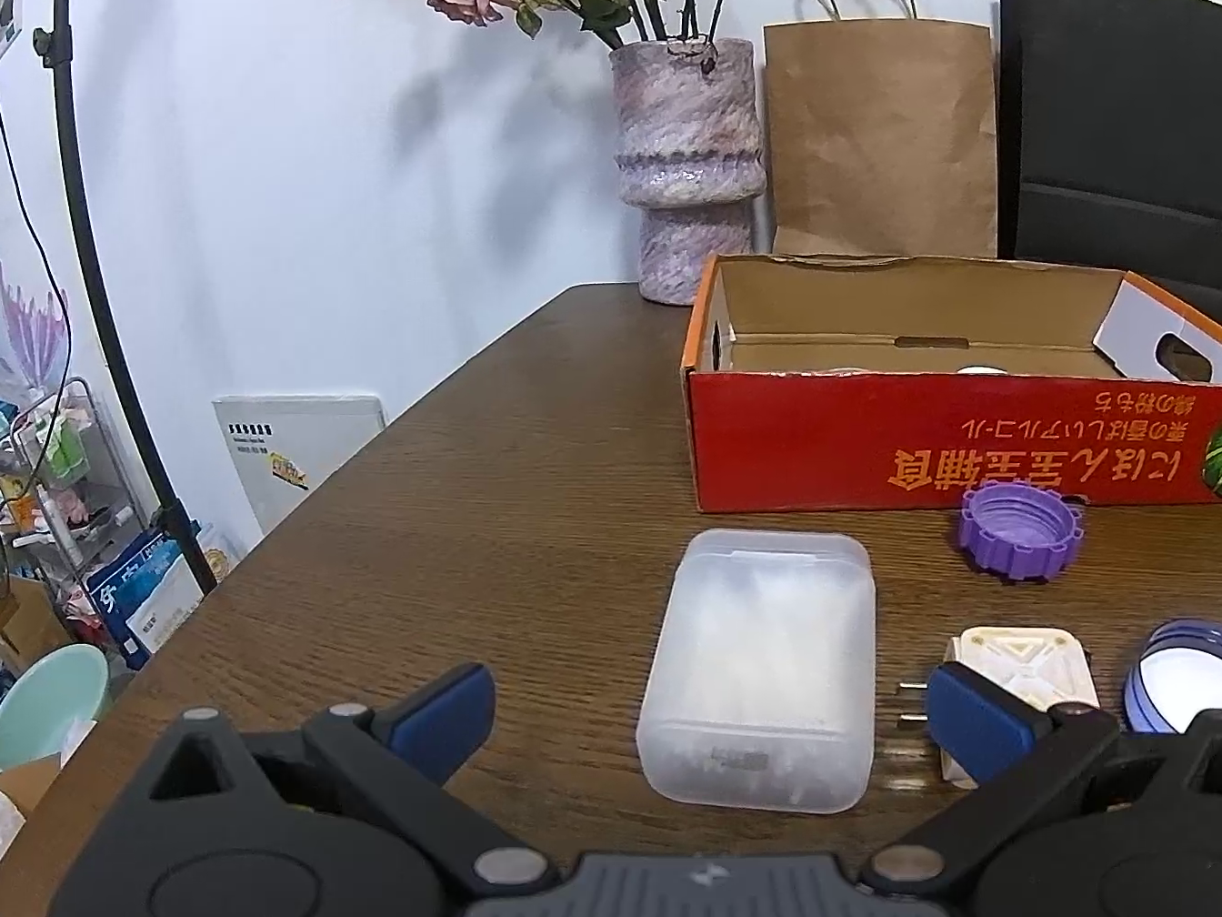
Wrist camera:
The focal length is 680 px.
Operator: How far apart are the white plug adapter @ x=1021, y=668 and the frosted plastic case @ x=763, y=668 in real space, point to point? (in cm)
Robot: 7.6
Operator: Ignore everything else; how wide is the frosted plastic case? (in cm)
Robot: 6.3
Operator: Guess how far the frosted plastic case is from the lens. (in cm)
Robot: 18.4
